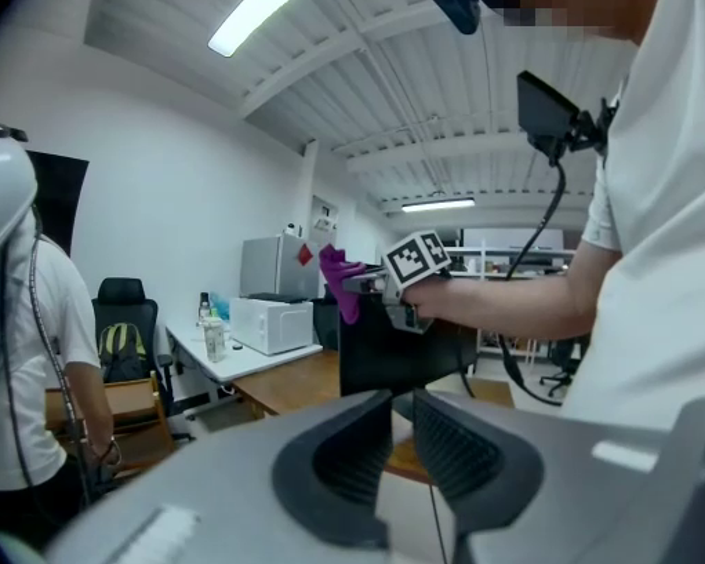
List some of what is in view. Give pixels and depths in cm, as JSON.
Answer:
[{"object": "raised cloth", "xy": [338, 277], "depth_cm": 39.8}, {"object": "monitor", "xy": [380, 353], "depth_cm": 48.2}]

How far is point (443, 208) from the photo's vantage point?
3568 millimetres

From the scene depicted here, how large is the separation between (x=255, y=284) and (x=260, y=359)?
36.15 inches

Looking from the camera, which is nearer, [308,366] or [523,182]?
[308,366]

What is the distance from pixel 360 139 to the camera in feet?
7.148

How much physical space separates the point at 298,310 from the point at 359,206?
2692mm

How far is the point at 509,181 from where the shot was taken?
2.337 m

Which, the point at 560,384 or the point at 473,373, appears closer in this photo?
the point at 560,384

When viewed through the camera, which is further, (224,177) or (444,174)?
(444,174)

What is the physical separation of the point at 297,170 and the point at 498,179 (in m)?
2.744

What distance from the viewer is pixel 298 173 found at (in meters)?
2.302

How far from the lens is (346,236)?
110.74 inches

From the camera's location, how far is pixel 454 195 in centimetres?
313.8

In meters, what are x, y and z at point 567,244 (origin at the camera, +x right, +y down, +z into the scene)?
(4.292, -0.829, 2.846)

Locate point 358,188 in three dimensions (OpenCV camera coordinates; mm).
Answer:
(59, -1543, 3287)

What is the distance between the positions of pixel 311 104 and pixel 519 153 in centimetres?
234.8

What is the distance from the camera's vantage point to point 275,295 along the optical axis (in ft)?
3.901

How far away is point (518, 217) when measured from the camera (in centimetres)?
278.2
